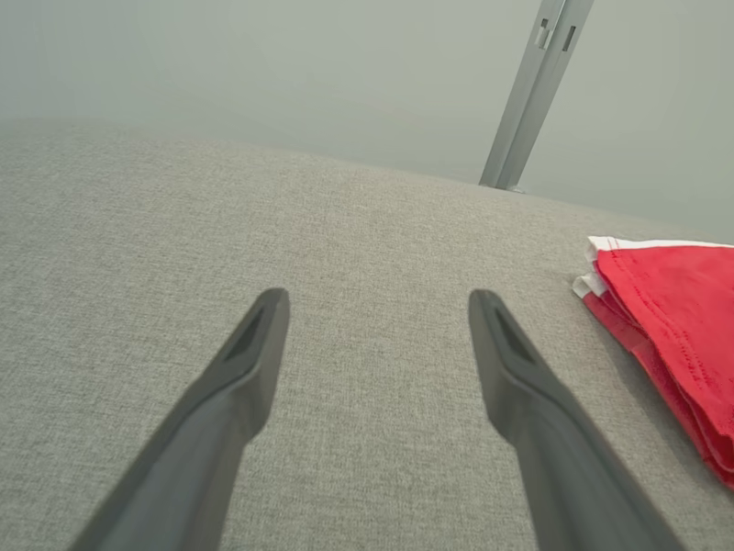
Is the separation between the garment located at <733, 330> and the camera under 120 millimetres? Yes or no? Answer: No
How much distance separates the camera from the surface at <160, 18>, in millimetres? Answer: 646 millimetres
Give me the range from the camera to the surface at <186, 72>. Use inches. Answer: 27.2 inches
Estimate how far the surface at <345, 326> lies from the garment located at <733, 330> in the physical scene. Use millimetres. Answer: 205 millimetres
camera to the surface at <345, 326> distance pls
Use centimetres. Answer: 24.1 centimetres
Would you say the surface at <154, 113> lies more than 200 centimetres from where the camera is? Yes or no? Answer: No
